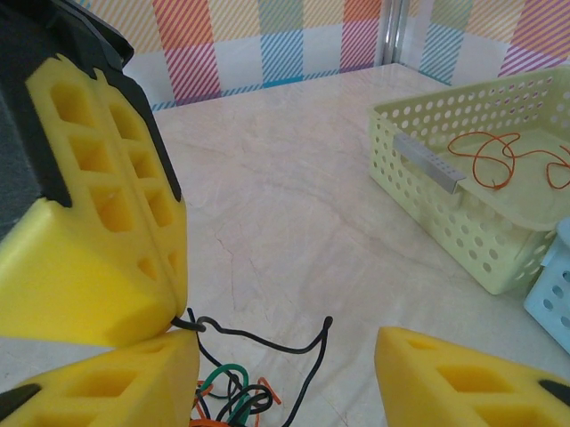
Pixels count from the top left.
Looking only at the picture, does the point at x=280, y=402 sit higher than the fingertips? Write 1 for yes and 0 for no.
0.
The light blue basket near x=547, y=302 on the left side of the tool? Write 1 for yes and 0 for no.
0
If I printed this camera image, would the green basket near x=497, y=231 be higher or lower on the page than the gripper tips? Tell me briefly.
In the camera image, the green basket near x=497, y=231 appears higher than the gripper tips.
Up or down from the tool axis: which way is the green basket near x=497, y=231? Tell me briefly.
Move down.
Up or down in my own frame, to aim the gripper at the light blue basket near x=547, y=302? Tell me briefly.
Move the gripper down.
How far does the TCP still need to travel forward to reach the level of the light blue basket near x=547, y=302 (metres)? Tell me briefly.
Looks like 0.122 metres.
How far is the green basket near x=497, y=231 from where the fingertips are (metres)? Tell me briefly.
Around 0.217 metres, I'd say.
